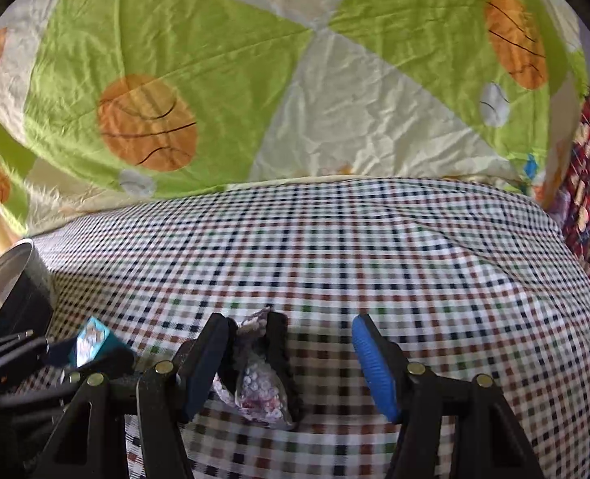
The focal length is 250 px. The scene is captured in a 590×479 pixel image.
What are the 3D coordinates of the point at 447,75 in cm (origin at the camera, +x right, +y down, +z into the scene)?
(19.2, -21.1, 22.1)

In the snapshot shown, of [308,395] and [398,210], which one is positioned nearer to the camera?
[308,395]

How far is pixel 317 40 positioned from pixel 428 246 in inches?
9.92

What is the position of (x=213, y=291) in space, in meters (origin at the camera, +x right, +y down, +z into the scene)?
(-0.068, 0.043, 0.198)

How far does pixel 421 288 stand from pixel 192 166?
31.4 cm

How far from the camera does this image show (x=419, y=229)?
23.4cm

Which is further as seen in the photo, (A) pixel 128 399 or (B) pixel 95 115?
(B) pixel 95 115

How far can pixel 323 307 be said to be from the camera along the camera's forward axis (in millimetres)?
178

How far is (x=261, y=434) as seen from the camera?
0.11 metres

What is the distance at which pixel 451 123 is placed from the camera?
0.848 ft

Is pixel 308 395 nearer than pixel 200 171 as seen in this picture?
Yes

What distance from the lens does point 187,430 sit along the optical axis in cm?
10.5

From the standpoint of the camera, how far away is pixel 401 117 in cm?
26.7

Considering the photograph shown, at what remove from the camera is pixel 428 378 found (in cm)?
6.5

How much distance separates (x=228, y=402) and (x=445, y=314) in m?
0.16

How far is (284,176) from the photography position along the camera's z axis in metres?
0.34

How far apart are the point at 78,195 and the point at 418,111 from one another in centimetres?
57.5

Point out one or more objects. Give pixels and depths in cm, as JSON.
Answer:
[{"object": "green basketball quilt", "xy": [244, 75], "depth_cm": 24.0}, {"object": "sequined hair clip", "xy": [261, 384], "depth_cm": 10.6}]
